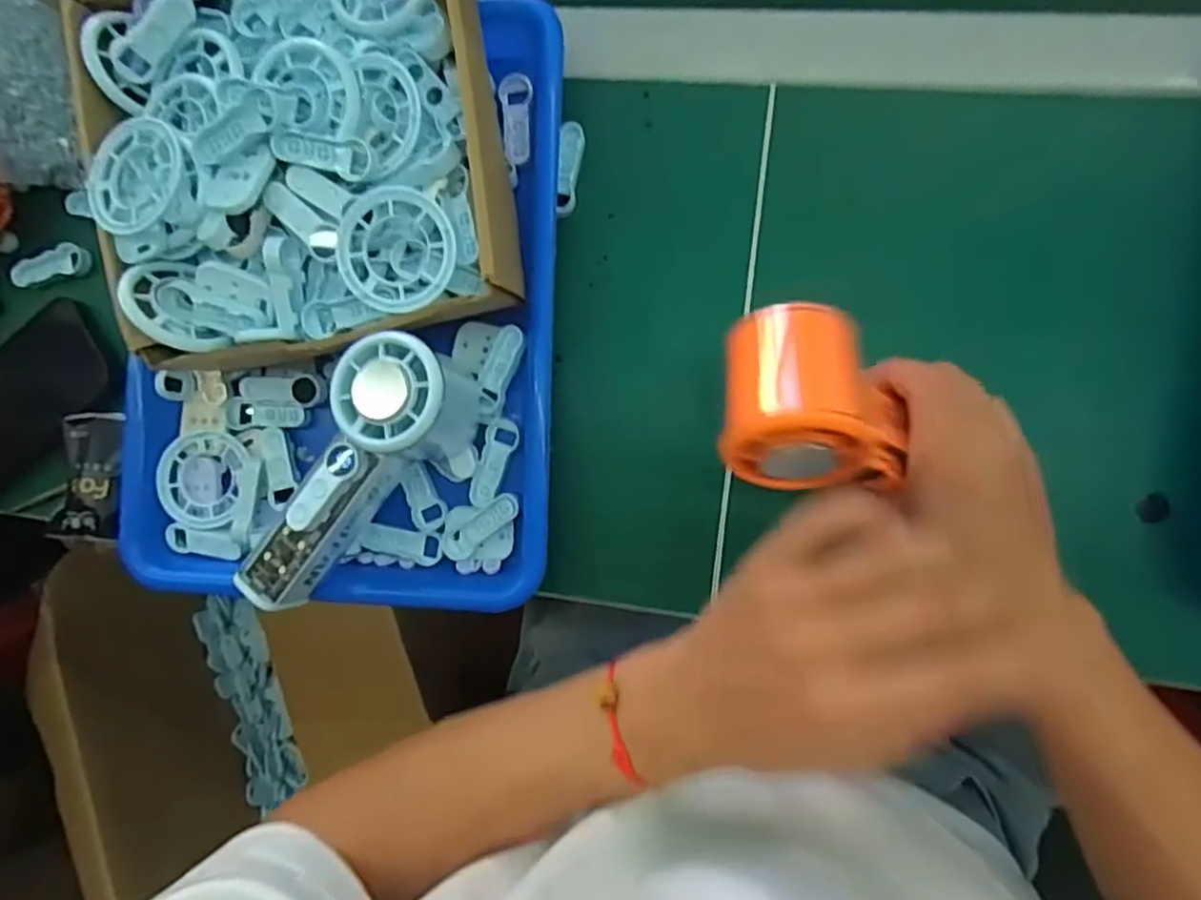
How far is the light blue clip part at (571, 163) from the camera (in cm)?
38.2
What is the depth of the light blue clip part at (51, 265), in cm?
42.9
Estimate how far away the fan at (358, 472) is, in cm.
35.3
